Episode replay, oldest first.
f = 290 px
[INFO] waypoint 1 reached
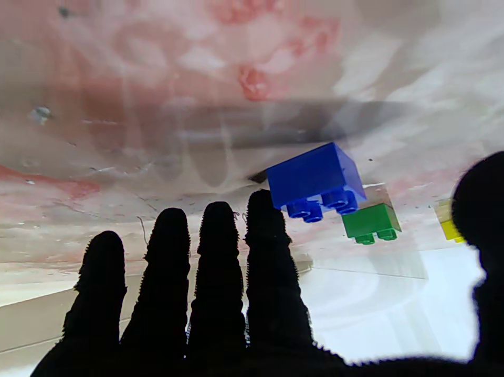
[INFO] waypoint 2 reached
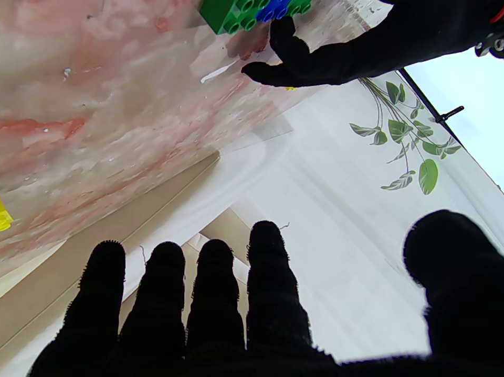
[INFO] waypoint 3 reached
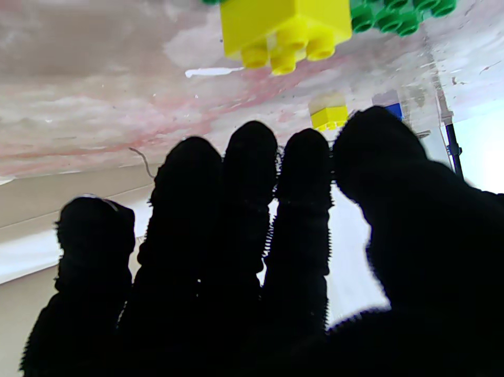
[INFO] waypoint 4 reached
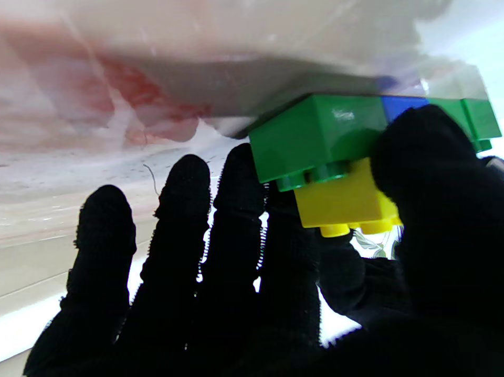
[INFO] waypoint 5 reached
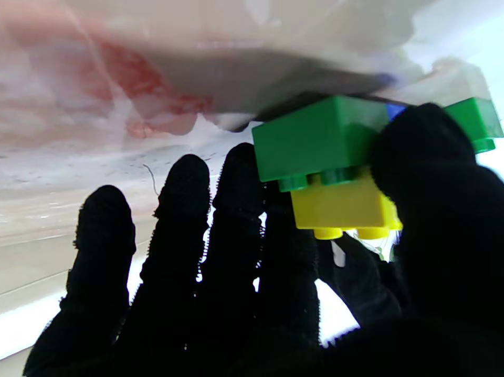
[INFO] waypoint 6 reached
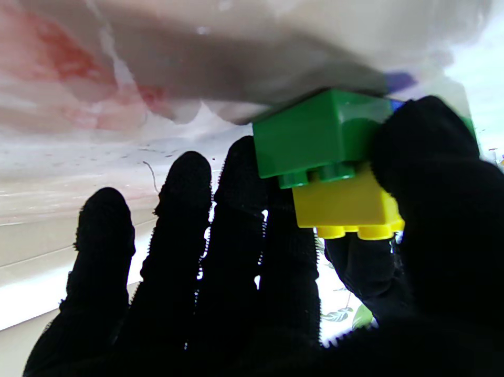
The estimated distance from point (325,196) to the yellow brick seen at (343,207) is 0.006 meters.
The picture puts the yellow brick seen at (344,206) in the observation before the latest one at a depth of 0.090 meters.
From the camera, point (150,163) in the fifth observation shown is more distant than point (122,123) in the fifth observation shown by 0.045 meters.
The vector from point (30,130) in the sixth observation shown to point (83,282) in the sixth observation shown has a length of 0.055 meters.
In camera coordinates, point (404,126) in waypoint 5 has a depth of 0.076 meters.
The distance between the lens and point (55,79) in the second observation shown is 0.142 meters.
